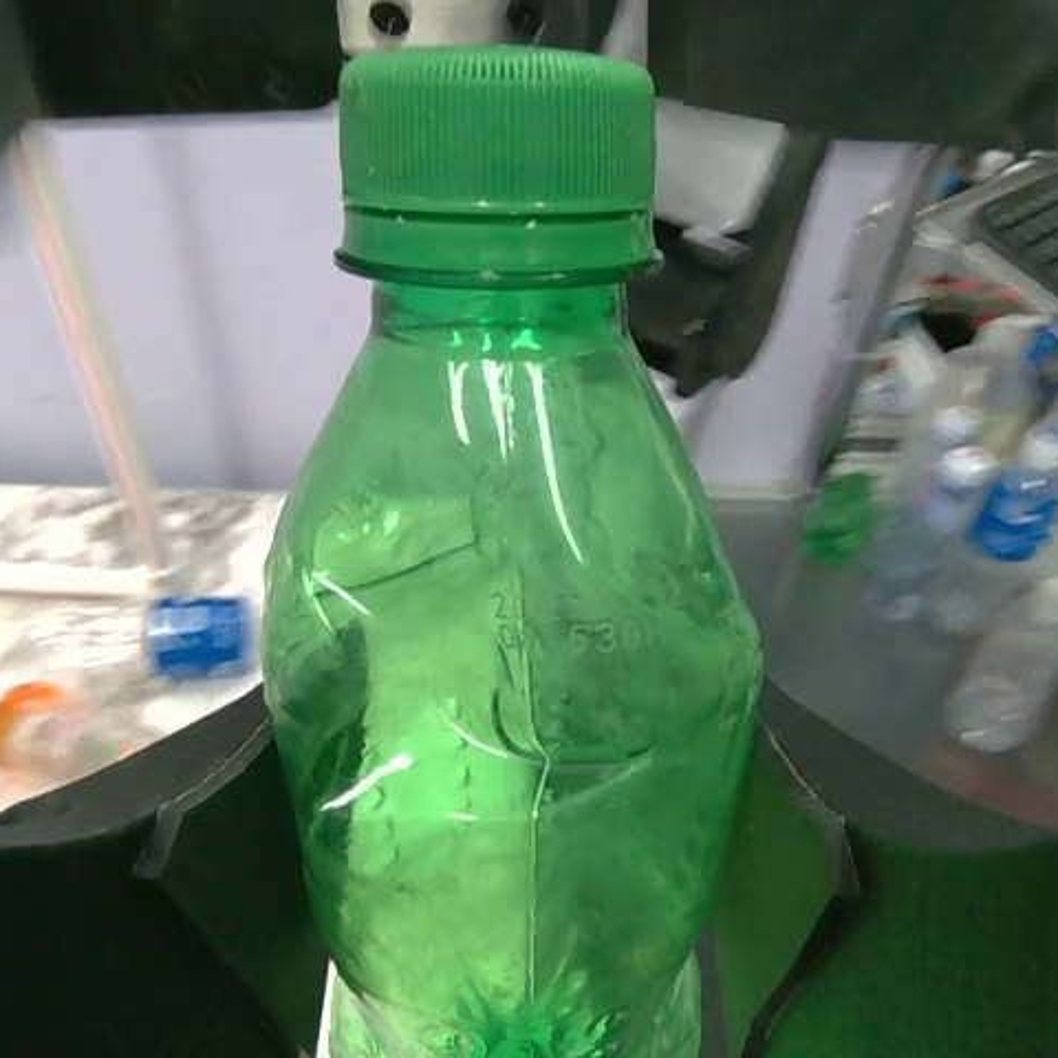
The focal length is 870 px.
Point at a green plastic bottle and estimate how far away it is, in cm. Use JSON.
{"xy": [512, 649], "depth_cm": 8.1}
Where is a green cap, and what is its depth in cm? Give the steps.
Pixel: (499, 164)
Edges: (342, 165), (653, 165)
Size in the image = 653 - 342 = 311 px
Physical size ≈ 2.8 cm
Depth = focal length · physical size / size in the image = 870 · 2.8 / 311 = 7.8 cm
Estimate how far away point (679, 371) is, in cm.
45.1
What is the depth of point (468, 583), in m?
0.081
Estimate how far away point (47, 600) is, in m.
0.747
